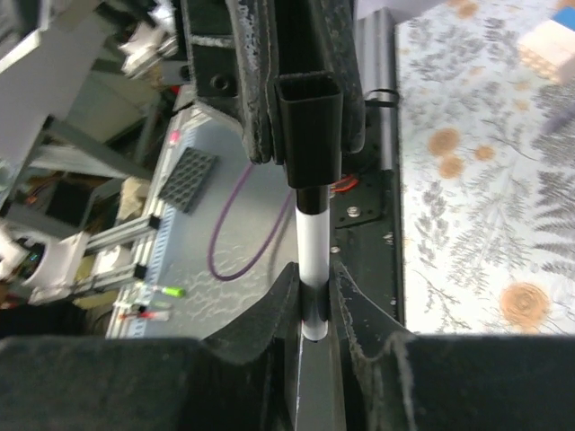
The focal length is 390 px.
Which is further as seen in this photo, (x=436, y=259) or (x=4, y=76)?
(x=4, y=76)

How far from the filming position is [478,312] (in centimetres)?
35.4

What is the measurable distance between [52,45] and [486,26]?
2348 mm

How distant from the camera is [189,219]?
0.748 meters

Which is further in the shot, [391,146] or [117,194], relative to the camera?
[117,194]

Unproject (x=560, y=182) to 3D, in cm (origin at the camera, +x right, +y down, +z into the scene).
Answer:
(26.5, -3.2, 35.6)

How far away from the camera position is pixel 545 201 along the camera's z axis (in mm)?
356

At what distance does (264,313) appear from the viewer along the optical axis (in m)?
0.091

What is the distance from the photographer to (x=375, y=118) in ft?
1.773

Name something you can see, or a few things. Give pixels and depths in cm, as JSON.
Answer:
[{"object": "black pen cap", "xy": [309, 117], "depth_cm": 7.9}, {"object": "white-barrelled pen", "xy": [312, 243], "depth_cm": 10.9}]

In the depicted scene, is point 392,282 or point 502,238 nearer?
point 502,238

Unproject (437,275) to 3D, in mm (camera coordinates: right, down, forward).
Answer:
(157, 63, 396)

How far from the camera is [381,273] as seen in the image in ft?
1.431

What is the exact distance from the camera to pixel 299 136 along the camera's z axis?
81 mm

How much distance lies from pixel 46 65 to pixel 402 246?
7.671 feet

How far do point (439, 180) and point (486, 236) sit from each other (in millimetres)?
92

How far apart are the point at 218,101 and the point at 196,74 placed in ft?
0.041

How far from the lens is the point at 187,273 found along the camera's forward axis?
67.6 centimetres
